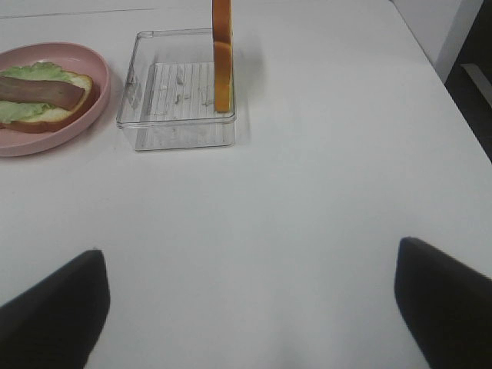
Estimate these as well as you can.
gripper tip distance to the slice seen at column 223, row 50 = 346 millimetres
